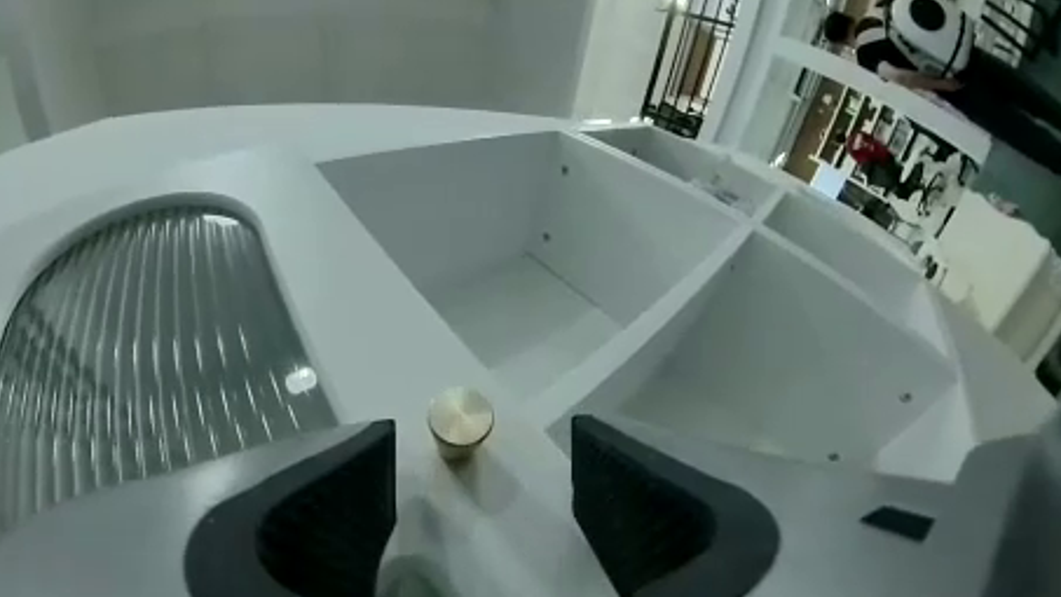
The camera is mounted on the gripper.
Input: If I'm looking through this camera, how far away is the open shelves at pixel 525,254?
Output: The depth is 0.696 meters.
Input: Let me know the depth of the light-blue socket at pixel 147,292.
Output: I don't see a light-blue socket.
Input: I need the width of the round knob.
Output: Something like 0.020 meters.
